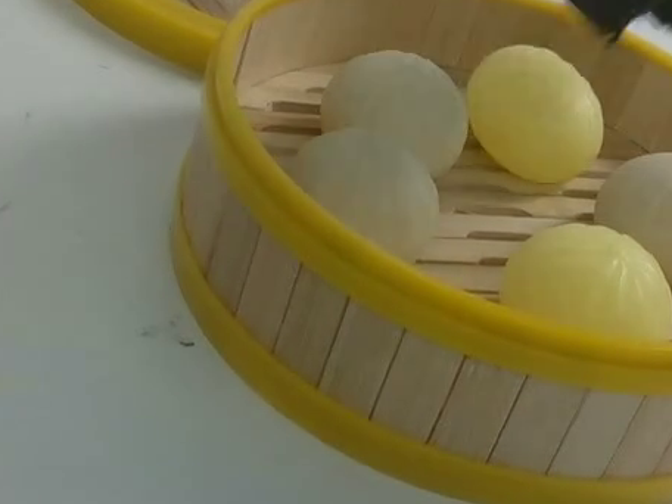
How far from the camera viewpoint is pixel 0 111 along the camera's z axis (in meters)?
0.484

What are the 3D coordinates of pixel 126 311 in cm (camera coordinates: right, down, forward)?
(-6.6, 1.9, 41.7)

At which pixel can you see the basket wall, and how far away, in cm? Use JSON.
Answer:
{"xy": [459, 386], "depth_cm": 36.8}

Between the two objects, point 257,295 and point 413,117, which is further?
point 413,117

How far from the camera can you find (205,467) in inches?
14.71

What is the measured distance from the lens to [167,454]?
37.4 cm

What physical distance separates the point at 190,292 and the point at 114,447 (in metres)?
0.070

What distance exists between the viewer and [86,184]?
463 millimetres

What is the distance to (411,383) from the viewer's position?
14.67 inches

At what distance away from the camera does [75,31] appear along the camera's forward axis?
0.541 meters

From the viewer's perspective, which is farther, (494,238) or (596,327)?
(494,238)

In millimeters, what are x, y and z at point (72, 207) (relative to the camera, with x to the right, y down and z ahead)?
(-88, -15, 452)

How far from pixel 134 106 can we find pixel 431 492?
202 mm

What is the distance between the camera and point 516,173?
489 mm

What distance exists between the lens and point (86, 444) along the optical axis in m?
0.369

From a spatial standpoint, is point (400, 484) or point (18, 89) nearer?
point (400, 484)

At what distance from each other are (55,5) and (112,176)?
116 millimetres

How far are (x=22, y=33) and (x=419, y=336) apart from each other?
24.5cm
